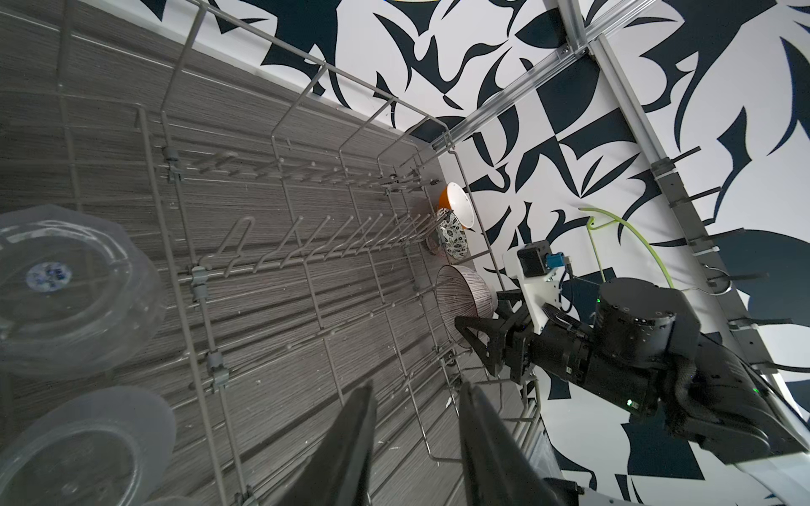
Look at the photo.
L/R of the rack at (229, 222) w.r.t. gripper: left
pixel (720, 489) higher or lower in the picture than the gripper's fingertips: lower
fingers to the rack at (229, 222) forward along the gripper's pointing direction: 23.9 cm
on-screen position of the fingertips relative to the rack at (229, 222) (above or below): below
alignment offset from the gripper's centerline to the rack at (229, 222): 21.2 cm to the left / 3.9 cm down
